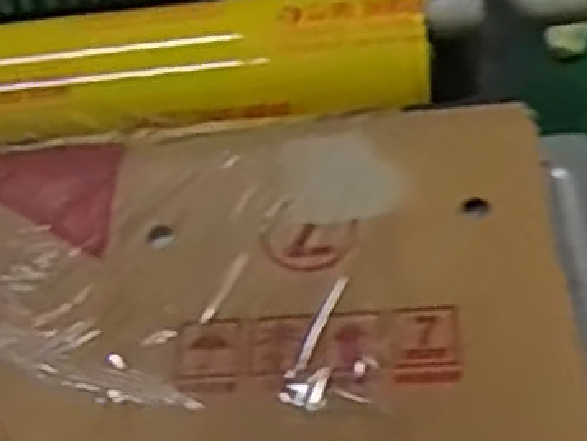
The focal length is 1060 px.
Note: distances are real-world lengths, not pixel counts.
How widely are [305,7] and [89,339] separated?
27.1 centimetres

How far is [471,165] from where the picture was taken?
48.1 centimetres

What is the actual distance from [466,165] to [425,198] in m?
0.026

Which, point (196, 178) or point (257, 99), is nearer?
point (196, 178)

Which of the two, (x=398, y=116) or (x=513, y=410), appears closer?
(x=513, y=410)

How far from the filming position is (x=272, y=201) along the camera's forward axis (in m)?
0.481

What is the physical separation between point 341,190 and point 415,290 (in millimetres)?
66

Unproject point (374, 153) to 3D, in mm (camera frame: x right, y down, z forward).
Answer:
(38, -31, 497)

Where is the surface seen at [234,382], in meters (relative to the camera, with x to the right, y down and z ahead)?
(-0.023, 0.064, 0.422)

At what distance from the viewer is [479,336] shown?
1.392 feet

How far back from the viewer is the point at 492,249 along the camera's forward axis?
0.453 m

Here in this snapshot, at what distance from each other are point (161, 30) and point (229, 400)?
0.268 m

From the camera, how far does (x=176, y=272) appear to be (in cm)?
45.9

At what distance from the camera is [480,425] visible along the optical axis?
1.330 ft

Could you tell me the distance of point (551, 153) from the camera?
0.478m

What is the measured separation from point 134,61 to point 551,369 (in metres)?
0.320

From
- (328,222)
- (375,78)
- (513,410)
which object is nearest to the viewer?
(513,410)

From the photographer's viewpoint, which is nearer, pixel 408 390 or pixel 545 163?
pixel 408 390

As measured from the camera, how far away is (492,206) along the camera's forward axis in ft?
1.537

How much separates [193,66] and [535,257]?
0.851 feet

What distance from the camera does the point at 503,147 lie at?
0.483 m

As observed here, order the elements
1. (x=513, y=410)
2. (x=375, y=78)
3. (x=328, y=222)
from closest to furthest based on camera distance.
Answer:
1. (x=513, y=410)
2. (x=328, y=222)
3. (x=375, y=78)

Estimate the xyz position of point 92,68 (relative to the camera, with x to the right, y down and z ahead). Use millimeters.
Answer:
(-116, -88, 619)
